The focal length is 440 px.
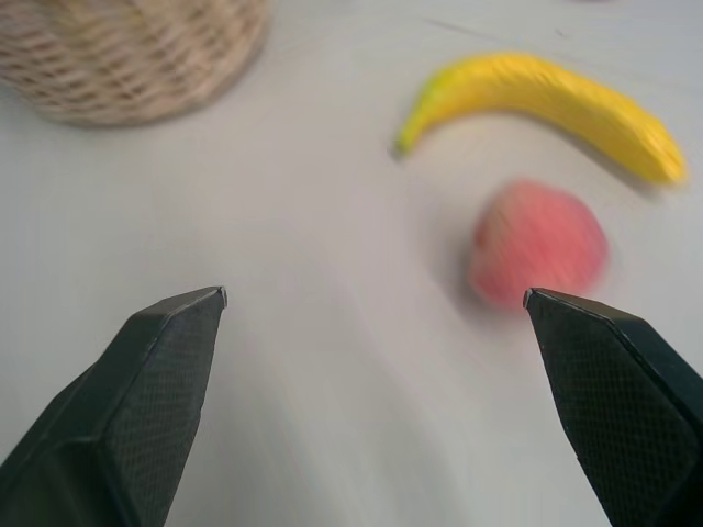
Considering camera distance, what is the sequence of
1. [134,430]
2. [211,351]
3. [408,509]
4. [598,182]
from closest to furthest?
[134,430] → [211,351] → [408,509] → [598,182]

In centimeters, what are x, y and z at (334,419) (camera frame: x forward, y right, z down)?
(19.5, -0.5, 7.1)

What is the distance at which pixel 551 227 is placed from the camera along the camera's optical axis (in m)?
0.179

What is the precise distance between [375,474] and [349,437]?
1.9cm

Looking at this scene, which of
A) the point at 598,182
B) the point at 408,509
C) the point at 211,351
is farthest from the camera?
the point at 598,182

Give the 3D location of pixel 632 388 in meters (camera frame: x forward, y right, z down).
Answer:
(0.066, 0.044, 0.019)

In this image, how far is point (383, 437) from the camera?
0.624 ft

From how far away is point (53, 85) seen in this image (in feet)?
0.852

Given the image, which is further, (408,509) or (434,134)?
(434,134)

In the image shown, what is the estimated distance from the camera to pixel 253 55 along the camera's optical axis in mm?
320

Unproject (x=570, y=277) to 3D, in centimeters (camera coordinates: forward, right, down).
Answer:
(18.2, 9.5, 0.6)

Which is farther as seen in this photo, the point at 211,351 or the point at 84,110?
the point at 84,110

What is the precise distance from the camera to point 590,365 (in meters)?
0.076

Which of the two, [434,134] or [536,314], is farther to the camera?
[434,134]

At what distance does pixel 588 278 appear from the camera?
7.35 inches

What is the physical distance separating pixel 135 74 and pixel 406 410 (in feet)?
0.809

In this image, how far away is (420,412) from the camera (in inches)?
7.57

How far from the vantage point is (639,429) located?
0.064 m

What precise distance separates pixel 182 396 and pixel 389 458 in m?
0.133

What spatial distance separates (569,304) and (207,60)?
0.272 metres

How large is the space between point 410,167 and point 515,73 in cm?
8.8

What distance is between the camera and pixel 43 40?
0.232m

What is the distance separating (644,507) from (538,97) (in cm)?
25.5
